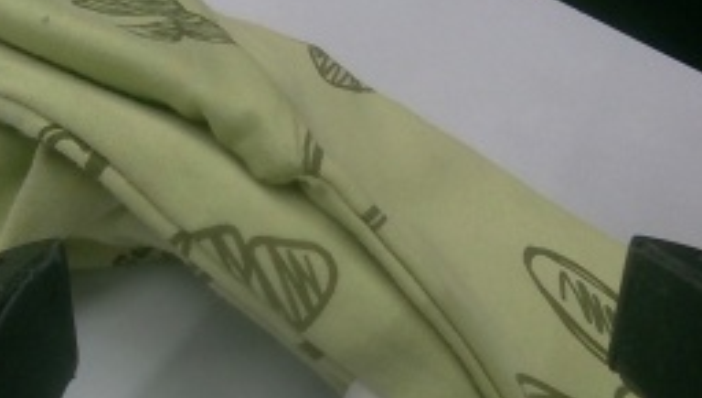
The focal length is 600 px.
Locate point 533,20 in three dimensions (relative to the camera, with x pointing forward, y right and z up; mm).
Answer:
(334, 95, 94)

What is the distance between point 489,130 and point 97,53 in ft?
0.56

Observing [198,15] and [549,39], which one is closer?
[198,15]

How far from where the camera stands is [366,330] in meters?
0.11

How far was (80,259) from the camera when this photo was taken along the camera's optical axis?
0.14 m

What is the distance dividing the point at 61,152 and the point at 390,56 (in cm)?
18.1

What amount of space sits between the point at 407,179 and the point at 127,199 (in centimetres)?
7.2

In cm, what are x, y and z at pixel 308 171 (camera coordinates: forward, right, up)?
(11.4, -0.9, 0.5)

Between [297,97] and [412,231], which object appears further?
[297,97]

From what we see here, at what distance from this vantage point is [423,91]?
0.833 ft

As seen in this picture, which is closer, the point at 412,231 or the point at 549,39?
the point at 412,231

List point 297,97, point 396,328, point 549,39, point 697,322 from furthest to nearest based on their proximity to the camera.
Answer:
point 549,39 → point 297,97 → point 396,328 → point 697,322

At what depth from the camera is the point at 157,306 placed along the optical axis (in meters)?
0.15

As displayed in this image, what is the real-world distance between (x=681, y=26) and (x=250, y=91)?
1.903 ft

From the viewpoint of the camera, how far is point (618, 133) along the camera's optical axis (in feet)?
0.92

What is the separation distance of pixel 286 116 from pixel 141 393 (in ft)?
0.23

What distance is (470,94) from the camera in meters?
0.26

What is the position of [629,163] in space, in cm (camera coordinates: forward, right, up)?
(26.8, 11.6, 1.5)

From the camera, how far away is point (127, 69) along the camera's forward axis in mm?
115

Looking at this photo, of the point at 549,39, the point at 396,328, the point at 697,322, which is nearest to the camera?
the point at 697,322

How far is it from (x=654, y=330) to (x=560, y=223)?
0.329 feet

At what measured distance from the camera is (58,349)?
0.08 meters

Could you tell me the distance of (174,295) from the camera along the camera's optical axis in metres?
0.15
